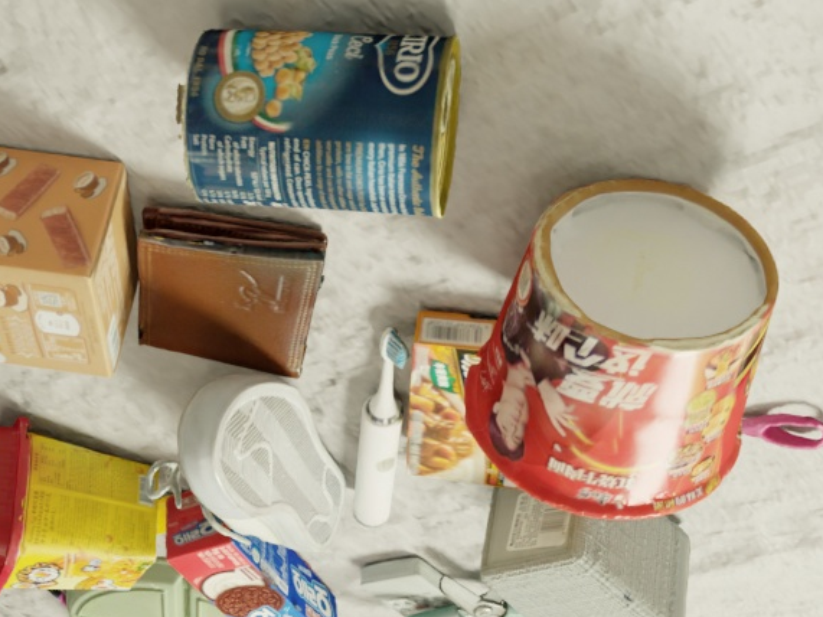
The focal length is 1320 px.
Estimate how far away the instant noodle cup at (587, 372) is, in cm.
62.2
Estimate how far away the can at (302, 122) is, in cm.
57.1
